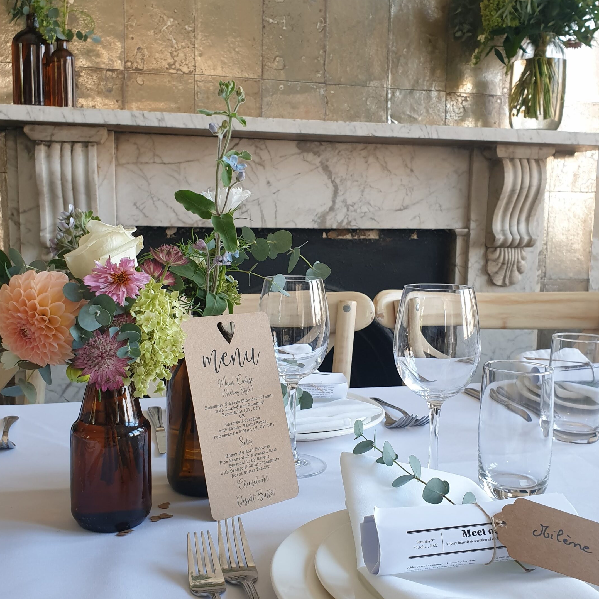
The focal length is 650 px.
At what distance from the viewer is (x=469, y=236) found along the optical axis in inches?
105

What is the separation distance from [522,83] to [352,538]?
93.3 inches

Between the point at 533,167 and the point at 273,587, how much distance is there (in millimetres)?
2424

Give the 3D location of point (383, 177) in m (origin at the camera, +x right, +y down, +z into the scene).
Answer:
(0.33, -0.47, 2.54)

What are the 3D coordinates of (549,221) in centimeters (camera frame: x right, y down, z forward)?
(106, -33, 279)

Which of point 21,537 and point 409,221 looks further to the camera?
point 409,221

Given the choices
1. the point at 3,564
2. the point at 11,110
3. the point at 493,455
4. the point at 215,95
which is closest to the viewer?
the point at 3,564

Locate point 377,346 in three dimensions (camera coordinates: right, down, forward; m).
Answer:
(0.32, 0.19, 2.65)

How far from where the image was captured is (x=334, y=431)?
2.71 feet

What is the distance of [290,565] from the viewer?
47 centimetres

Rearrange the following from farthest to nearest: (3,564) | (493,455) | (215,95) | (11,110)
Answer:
(215,95), (11,110), (493,455), (3,564)

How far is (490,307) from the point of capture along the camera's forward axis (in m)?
1.48

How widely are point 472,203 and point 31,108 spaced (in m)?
1.66

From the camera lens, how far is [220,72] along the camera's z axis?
2.37m

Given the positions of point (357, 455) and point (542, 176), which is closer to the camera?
point (357, 455)

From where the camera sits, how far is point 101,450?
0.56 meters

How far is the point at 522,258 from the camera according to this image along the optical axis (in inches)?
106

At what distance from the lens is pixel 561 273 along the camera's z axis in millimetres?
2819

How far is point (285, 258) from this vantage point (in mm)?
2630

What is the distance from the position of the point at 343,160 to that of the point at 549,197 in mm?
939

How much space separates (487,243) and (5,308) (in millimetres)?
2386

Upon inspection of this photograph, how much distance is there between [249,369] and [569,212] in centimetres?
251

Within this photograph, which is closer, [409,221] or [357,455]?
[357,455]
